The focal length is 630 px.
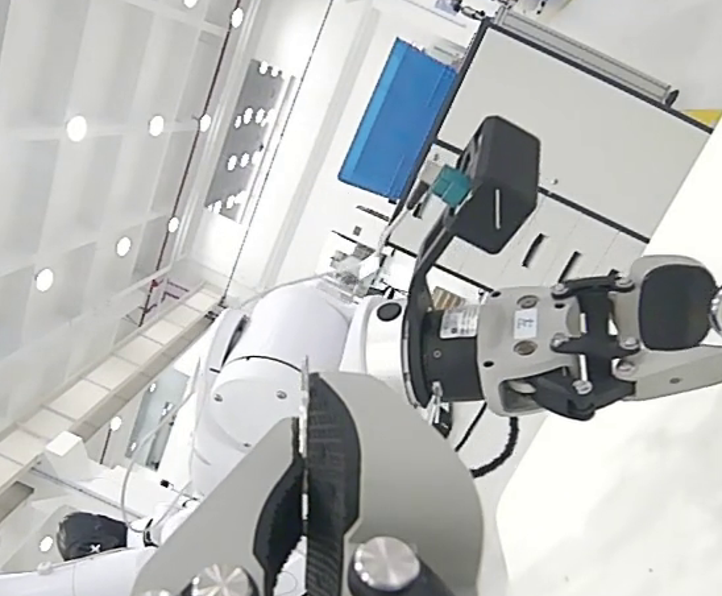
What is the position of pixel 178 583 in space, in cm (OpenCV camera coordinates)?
(-2.6, 4.2, 8.5)

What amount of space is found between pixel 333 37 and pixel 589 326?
21.901 feet

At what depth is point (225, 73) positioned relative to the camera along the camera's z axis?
6526mm

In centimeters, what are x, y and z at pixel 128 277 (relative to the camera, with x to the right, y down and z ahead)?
(-229.9, -24.2, 625.7)

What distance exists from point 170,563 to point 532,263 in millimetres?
2404

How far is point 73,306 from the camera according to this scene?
5.67 meters

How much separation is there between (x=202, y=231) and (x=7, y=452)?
117.97 inches

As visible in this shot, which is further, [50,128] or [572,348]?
[50,128]

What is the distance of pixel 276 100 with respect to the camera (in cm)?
655.6

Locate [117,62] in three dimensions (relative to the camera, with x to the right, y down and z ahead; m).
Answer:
(-1.901, -1.888, 5.115)

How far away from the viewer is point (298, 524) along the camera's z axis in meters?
0.11

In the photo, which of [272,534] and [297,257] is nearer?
[272,534]

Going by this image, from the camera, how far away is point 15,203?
451.5cm

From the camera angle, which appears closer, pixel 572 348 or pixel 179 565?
pixel 179 565

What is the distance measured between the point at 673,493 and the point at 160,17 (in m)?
5.90

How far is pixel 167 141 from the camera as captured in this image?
6.18 meters

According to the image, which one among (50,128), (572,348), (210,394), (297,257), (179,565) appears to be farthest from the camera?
(297,257)

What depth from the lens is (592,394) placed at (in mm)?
339

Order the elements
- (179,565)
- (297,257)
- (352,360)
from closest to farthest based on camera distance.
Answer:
(179,565)
(352,360)
(297,257)

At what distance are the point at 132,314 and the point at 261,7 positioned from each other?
10.748 feet

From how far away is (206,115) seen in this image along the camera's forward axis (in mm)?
6538

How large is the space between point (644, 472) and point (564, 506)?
100mm

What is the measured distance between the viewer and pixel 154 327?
6.43 m
